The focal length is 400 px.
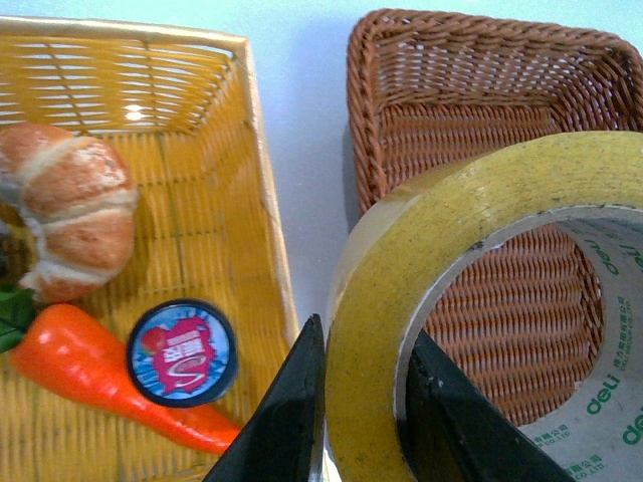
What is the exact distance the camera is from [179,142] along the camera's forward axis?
0.273 meters

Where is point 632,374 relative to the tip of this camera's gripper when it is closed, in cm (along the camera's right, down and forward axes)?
(8.0, 1.5, 1.1)

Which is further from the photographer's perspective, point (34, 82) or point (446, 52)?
point (446, 52)

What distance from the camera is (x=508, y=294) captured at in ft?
1.038

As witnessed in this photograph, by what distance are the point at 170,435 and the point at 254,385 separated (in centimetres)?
5.4

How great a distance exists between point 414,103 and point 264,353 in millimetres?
226

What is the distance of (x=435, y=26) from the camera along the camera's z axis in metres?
0.274

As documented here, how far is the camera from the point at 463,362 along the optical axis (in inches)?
11.61

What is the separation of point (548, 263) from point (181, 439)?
0.994ft

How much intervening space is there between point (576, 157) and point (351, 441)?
73 millimetres

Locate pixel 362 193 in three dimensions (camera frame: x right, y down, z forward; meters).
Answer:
(0.024, -0.031, 0.236)

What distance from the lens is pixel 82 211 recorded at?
203 millimetres

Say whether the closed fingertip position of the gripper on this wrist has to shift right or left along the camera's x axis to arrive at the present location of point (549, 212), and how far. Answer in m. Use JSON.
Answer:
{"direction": "right", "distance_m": 0.035}

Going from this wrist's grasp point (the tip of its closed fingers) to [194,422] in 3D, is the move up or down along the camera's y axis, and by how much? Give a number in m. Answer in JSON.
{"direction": "down", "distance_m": 0.079}

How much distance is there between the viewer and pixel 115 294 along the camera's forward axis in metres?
0.246

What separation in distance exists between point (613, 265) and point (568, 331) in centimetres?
24.6

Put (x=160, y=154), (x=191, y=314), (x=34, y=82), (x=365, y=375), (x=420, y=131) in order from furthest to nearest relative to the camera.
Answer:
1. (x=420, y=131)
2. (x=160, y=154)
3. (x=34, y=82)
4. (x=191, y=314)
5. (x=365, y=375)

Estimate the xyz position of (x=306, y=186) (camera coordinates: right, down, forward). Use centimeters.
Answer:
(-1.1, -4.4, 30.1)

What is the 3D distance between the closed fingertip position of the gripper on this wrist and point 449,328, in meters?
0.218

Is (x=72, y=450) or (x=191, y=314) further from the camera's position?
(x=72, y=450)

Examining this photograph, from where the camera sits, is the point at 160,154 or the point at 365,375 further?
the point at 160,154

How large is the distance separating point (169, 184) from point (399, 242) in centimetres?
22.4

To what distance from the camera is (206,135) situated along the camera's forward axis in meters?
0.267

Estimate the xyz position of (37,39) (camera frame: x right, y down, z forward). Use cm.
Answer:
(-14.5, -10.5, 20.3)

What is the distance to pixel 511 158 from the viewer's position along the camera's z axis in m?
0.076

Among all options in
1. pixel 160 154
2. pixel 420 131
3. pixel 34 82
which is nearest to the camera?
pixel 34 82

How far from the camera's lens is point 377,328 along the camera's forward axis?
8.2cm
